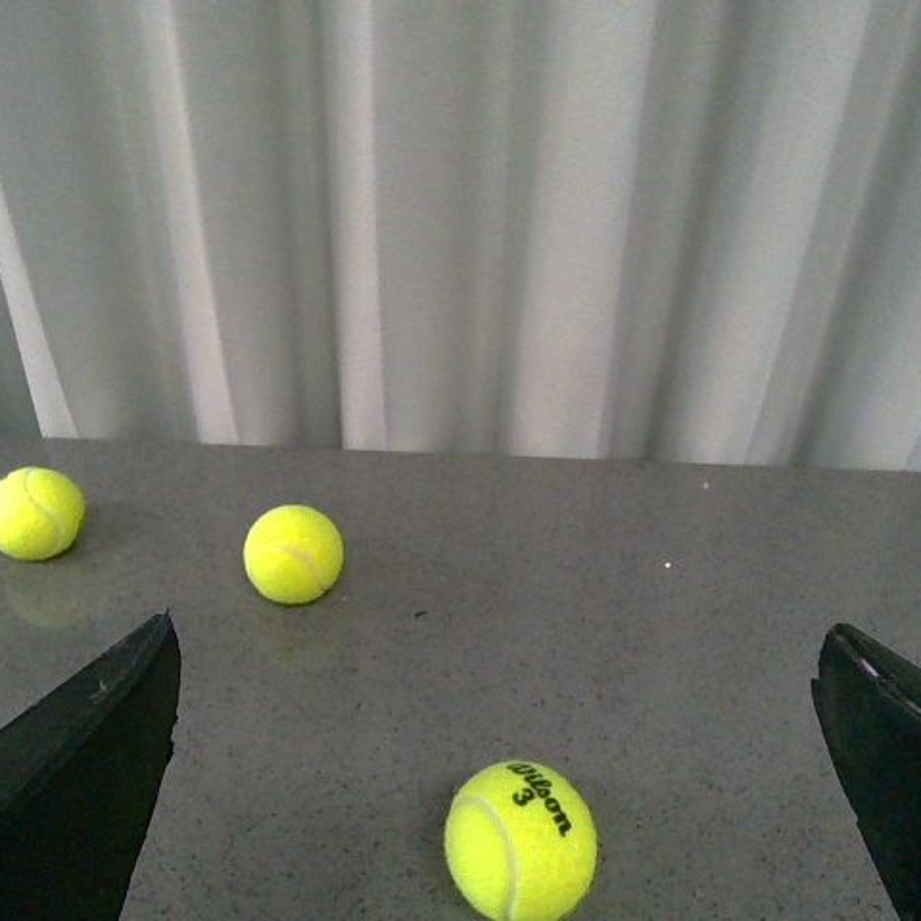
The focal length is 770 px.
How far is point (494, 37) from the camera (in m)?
0.558
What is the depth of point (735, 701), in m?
0.460
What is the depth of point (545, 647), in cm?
49.8
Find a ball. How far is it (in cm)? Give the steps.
Location: (519, 833)
Edges: (446, 840), (595, 840)
Size in the image = 595 − 446 = 149 px
True size ≈ 6.5 cm
Distance = focal length × true size ÷ size in the image = 770 × 6.5 ÷ 149 = 33.6 cm
